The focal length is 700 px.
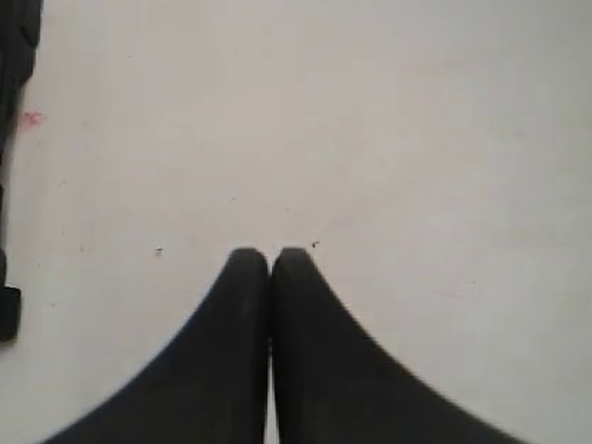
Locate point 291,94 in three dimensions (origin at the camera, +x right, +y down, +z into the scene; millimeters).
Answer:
(-3, -75, 408)

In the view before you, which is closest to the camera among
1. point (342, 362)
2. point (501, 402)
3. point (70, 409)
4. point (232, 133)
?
point (342, 362)

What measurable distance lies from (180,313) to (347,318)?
0.295m

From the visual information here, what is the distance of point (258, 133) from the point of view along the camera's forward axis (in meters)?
0.403

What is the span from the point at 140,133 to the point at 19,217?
86 mm

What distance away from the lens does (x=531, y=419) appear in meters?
0.340

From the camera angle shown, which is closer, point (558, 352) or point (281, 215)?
point (558, 352)

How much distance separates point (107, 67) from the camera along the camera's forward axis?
43.3 cm

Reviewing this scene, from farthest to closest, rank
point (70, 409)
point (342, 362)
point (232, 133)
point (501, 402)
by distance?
point (232, 133)
point (70, 409)
point (501, 402)
point (342, 362)

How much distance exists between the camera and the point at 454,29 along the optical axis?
405 mm

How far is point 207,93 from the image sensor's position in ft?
1.367

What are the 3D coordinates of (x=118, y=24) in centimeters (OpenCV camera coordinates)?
(-11.5, -12.8, 44.2)

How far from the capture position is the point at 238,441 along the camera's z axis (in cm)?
6.4

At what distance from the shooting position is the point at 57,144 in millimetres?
421

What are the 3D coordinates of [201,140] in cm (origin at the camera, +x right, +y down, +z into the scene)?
(-5.6, -4.8, 40.8)

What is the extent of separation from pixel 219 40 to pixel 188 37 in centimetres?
2.1

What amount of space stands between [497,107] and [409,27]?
0.234 feet

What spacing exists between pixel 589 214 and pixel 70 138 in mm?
294

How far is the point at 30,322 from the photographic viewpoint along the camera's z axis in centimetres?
38.8

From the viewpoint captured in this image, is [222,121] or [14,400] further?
[222,121]

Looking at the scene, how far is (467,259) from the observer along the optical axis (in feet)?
1.197

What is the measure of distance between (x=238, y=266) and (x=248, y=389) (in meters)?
0.035

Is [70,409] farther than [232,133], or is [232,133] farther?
[232,133]
